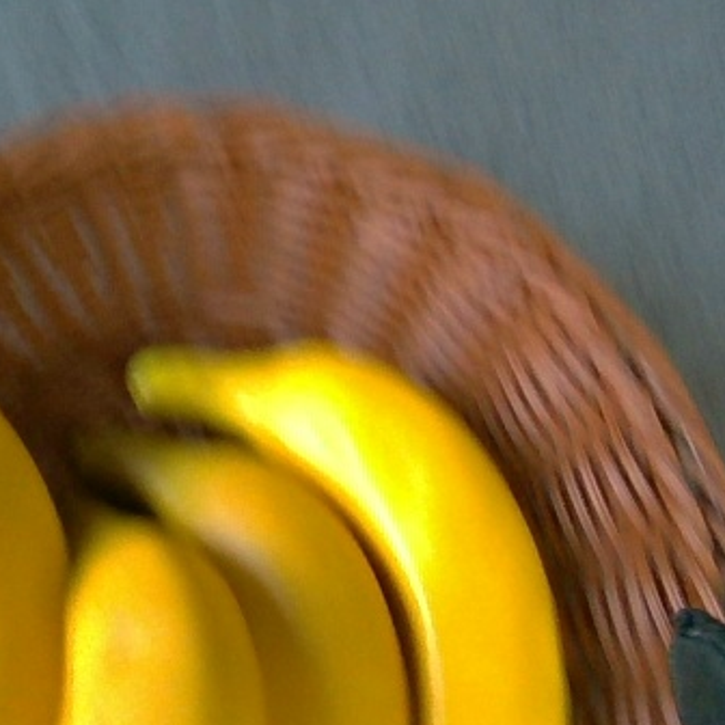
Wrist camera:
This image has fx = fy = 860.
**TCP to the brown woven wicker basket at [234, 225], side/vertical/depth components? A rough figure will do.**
The brown woven wicker basket is 14 millimetres to the left, 4 millimetres up and 152 millimetres forward.

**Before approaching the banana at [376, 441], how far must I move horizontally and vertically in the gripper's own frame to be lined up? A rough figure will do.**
In the tool frame, pointing the fingers straight at the banana at [376, 441] calls for a shift of 20 millimetres to the right and 31 millimetres down.

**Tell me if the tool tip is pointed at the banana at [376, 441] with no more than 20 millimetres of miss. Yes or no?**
No.

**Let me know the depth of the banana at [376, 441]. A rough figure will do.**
About 200 millimetres.

